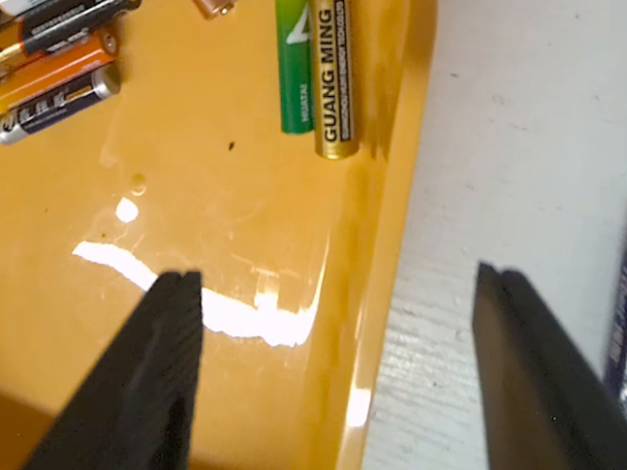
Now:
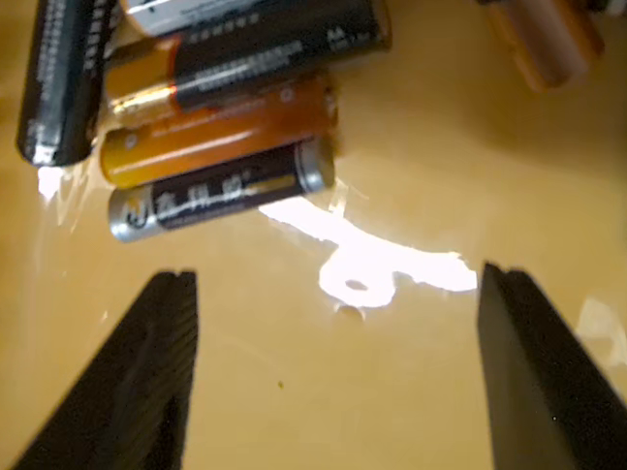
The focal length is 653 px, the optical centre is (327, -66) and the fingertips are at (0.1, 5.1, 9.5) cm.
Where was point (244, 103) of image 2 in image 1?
[62, 48]
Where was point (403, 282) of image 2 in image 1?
[159, 146]
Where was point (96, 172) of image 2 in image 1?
out of view
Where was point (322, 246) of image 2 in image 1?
[111, 132]
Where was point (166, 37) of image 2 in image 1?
[20, 15]
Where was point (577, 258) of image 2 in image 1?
[247, 117]
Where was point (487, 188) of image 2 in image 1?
[194, 82]
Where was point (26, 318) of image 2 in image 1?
out of view
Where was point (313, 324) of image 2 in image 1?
[110, 182]
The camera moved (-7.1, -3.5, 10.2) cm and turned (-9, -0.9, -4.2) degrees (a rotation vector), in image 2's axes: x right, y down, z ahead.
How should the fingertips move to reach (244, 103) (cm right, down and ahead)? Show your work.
Match in image 1: (62, 48)
Lens distortion: small
With the camera's turn undone = (62, 48) rotated by (9, 0.9, 4.2) degrees = (73, -75)
Shift in y = -75 - 103 = -178 px
Pixels from centre = -75 - (-66) = -9 px
Depth = (focal length * move down - pixels from centre * move ahead) / shift = (653 * (-3.5) - (-9) * 10.2) / (-178) = (-2285.5 - (-91.8)) / (-178) = -2193.7 / (-178) = 12.3 cm
Right of the camera ~ -1.6 cm
Down from the camera ~ 3.0 cm
Offset = (right, down, depth) - fingertips = (-1.6, 3.0, 12.3) - (0.1, 5.1, 9.5) = (-1.7, -2.1, 2.8) cm
Would closing now pinch that exact spot? no
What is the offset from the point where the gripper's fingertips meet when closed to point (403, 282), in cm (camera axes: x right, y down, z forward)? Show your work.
Match in image 1: (159, 146)
Lens distortion: small
With the camera's turn undone = (159, 146) rotated by (9, 0.9, 4.2) degrees = (165, 25)
Shift in y = 25 - 282 = -257 px
Pixels from centre = 25 - (-66) = 91 px
Depth = (focal length * move down - pixels from centre * move ahead) / shift = (653 * (-3.5) - 91 * 10.2) / (-257) = (-2285.5 - 928.2) / (-257) = -3213.7 / (-257) = 12.5 cm
Right of the camera ~ 1.5 cm
Down from the camera ~ 6.2 cm
Offset = (right, down, depth) - fingertips = (1.5, 6.2, 12.5) - (0.1, 5.1, 9.5) = (1.4, 1.1, 3.0) cm
Would closing now pinch that exact spot? no
